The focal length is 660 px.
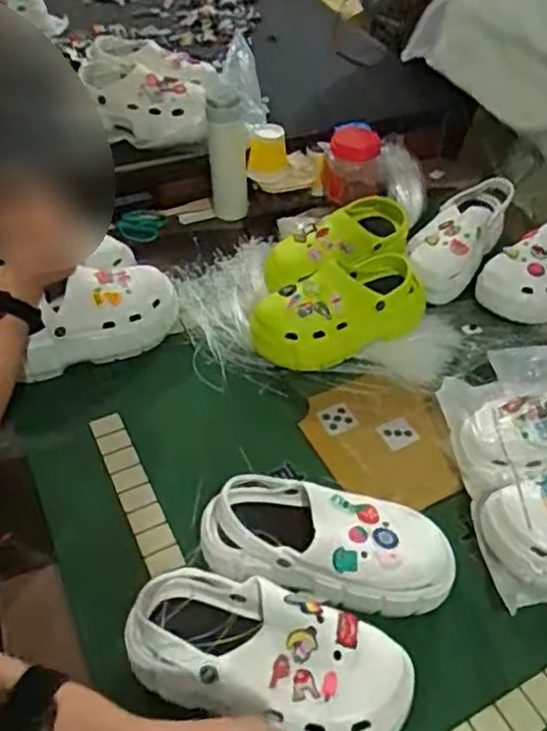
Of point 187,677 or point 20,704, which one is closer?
point 20,704

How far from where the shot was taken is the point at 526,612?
682 mm

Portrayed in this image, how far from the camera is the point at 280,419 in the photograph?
882mm

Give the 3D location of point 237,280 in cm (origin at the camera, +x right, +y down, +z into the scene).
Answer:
(-5.6, -13.4, 103.4)

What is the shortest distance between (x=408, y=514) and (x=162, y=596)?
265 millimetres

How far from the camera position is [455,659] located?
0.689 m

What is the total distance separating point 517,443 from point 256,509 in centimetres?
29.8

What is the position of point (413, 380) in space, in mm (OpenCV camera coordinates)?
(190, 20, 898)

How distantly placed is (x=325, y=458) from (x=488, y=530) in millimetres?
222

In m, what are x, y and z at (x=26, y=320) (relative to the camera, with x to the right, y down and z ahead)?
(-0.306, -0.056, 0.822)

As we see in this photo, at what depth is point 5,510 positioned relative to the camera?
801 millimetres

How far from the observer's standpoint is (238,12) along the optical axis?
4.987ft

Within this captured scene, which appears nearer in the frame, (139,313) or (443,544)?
(443,544)

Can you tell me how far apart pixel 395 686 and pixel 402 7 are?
1.269 metres

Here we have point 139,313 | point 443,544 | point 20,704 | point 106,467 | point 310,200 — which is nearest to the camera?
point 20,704

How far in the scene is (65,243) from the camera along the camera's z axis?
0.951 meters

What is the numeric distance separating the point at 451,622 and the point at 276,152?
79.4 cm

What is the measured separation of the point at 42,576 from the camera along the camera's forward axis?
0.719 meters

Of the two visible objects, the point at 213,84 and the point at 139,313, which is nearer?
the point at 139,313

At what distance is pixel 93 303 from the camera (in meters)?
0.898

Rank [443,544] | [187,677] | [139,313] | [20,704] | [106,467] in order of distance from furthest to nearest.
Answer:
[139,313], [106,467], [443,544], [187,677], [20,704]

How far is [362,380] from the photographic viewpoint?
2.948 ft

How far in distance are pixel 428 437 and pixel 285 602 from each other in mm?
327
